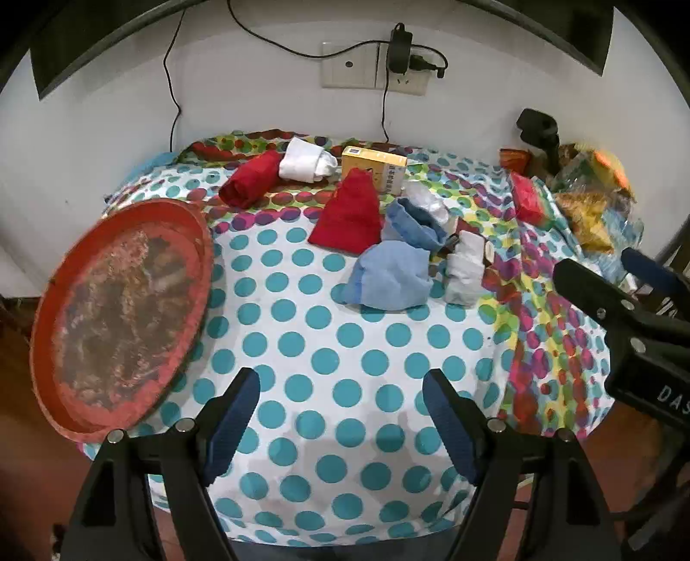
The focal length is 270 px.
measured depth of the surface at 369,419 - 20 centimetres
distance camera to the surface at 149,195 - 32 centimetres
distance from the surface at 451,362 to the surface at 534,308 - 14 centimetres
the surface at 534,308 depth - 26 centimetres
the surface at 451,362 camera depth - 22 centimetres
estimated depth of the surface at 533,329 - 24 centimetres
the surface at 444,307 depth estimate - 25 centimetres
